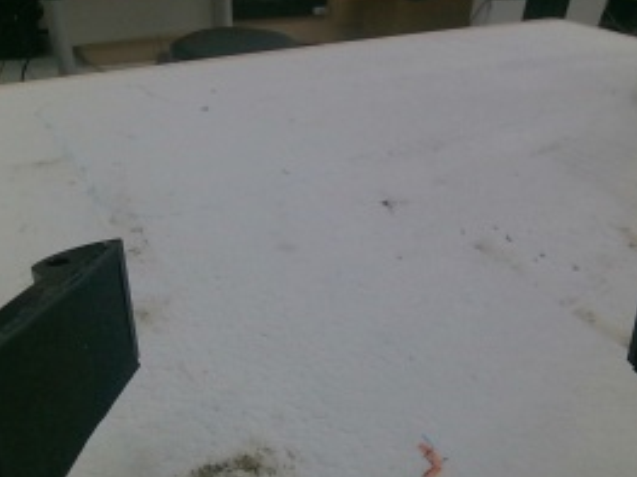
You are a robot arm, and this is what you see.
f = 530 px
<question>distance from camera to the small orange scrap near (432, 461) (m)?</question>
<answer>around 0.136 meters</answer>
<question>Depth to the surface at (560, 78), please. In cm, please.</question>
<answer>around 45.4 centimeters</answer>
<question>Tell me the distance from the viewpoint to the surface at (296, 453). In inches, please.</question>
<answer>around 5.4 inches</answer>
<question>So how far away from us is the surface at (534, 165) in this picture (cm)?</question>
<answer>around 29.8 centimeters</answer>
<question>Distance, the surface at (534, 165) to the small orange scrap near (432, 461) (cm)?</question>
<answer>around 21.2 centimeters</answer>
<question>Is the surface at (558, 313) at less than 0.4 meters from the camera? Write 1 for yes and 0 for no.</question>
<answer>1</answer>
